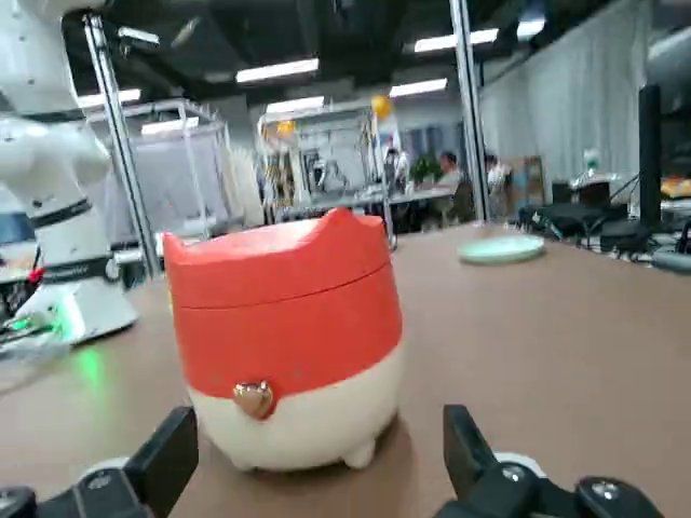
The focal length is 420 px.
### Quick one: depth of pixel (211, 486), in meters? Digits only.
0.316

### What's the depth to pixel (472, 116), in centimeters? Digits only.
134.0

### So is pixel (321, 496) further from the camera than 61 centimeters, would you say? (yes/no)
No.

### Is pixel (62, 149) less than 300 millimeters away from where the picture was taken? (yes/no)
No.

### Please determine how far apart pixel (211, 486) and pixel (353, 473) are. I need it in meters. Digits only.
0.110

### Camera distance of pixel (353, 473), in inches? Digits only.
12.1

